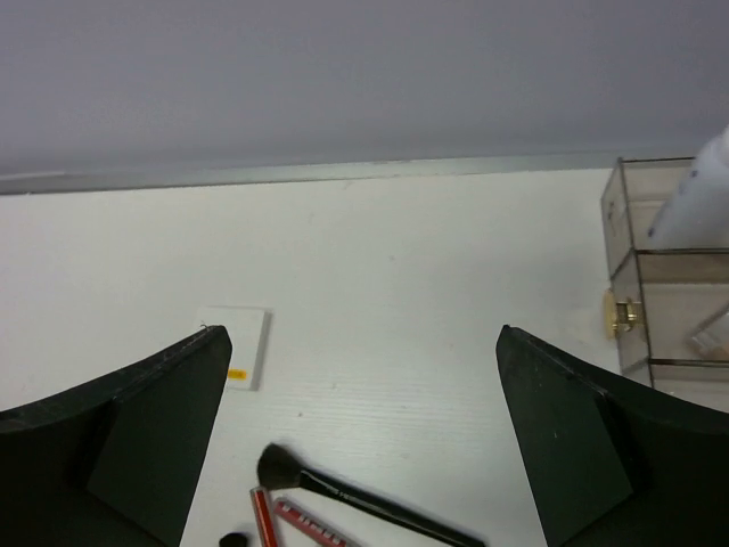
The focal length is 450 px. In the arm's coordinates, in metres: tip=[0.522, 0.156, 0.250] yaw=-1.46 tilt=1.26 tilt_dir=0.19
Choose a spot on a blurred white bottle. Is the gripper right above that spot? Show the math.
Blurred white bottle: at (695, 205)
Going straight down, the gripper lands at: (433, 411)
Gap right in the picture ≈ 0.188 m
Gap up in the picture ≈ 0.116 m
Picture right, in the arm's axes = (cos(yaw), sin(yaw)) = (cos(-1.46), sin(-1.46)) = (0.111, -0.994)
Picture up, in the arm's axes = (-sin(yaw), cos(yaw)) = (0.994, 0.111)
Move = gap right × picture right + gap up × picture up = 0.188 × (0.111, -0.994) + 0.116 × (0.994, 0.111) = (0.136, -0.174) m
Goal = tip + move = (0.522, 0.156) + (0.136, -0.174) = (0.658, -0.018) m
Distance to move = √(0.136² + (-0.174)²) = 0.221 m
Lined up (within 0.02 m)? 0.221 ≥ 0.02, so no
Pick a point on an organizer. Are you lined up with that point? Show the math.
Organizer: at (672, 286)
Going straight down, the gripper lands at: (433, 411)
Gap right in the picture ≈ 0.200 m
Gap up in the picture ≈ 0.092 m
Picture right, in the arm's axes = (cos(yaw), sin(yaw)) = (cos(-1.46), sin(-1.46)) = (0.111, -0.994)
Picture up, in the arm's axes = (-sin(yaw), cos(yaw)) = (0.994, 0.111)
Move = gap right × picture right + gap up × picture up = 0.200 × (0.111, -0.994) + 0.092 × (0.994, 0.111) = (0.114, -0.189) m
Goal = tip + move = (0.522, 0.156) + (0.114, -0.189) = (0.636, -0.033) m
Distance to move = √(0.114² + (-0.189)²) = 0.221 m
Lined up (within 0.02 m)? 0.221 ≥ 0.02, so no
